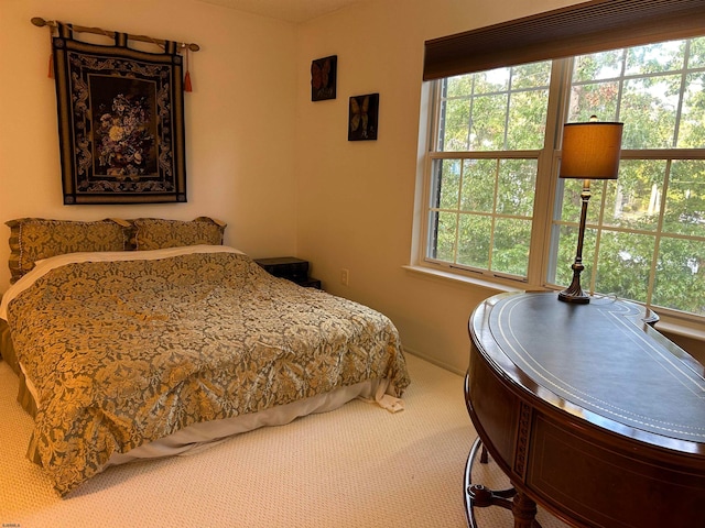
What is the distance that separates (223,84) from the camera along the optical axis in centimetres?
385

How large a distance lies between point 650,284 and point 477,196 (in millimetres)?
1106

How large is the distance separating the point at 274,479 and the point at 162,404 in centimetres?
56

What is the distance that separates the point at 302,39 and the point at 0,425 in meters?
3.42

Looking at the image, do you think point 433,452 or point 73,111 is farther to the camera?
point 73,111

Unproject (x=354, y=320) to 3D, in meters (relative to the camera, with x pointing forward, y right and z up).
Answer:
(2.68, 0.01, -0.31)

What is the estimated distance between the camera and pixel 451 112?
3207 millimetres

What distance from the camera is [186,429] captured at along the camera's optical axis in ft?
7.18

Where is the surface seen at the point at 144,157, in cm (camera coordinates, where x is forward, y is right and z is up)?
(353, -148, 76)

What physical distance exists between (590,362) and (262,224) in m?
3.28

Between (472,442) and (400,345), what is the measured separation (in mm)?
653

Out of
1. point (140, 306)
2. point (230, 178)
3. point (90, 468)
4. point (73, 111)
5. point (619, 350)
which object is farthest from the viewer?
point (230, 178)

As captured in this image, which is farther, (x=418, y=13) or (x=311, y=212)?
(x=311, y=212)

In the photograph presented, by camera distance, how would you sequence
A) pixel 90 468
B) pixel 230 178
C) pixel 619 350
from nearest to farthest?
pixel 619 350, pixel 90 468, pixel 230 178

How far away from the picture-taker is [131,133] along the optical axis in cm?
344

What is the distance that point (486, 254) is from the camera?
3.08m

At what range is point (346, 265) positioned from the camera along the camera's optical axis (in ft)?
13.1

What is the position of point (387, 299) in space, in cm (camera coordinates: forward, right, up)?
(368, 26, -27)

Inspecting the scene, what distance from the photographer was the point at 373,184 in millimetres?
3633

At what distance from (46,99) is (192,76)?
0.99m

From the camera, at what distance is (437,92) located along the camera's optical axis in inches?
127

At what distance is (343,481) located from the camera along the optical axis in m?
2.08
